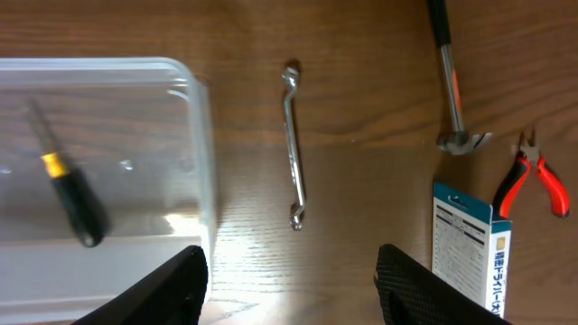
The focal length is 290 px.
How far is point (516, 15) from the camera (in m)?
0.285
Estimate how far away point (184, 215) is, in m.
0.310
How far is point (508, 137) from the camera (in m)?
0.311
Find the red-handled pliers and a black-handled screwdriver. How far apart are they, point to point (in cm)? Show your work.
Red-handled pliers: at (528, 157), depth ≈ 30.9 cm
Black-handled screwdriver: at (81, 204), depth ≈ 29.0 cm
Difference in the image plane ≈ 46.5 cm
Depth difference = 30.9 − 29.0 = 1.9 cm
Total distance = √(difference in the image plane² + depth difference²) = √(46.5² + 1.9²) = 46.5 cm
